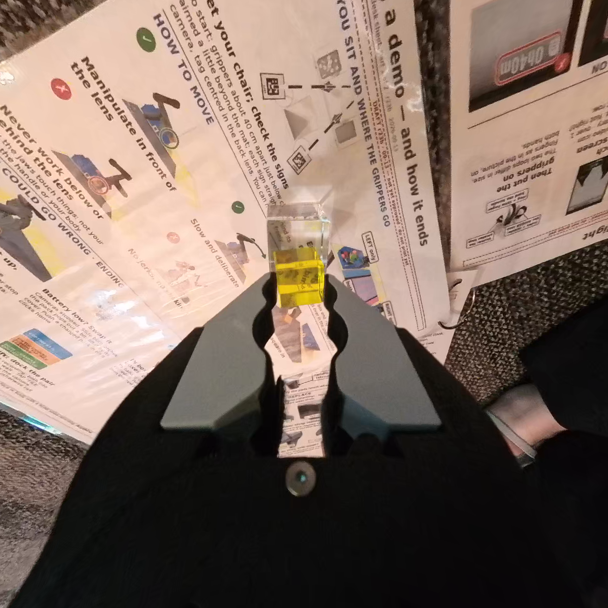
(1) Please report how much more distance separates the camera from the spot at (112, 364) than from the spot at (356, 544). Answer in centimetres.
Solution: 20.2 cm
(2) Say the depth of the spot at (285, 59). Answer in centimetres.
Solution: 13.7 cm
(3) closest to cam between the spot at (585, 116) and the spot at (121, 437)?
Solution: the spot at (121, 437)
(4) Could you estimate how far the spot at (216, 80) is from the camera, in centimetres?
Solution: 13.9 cm
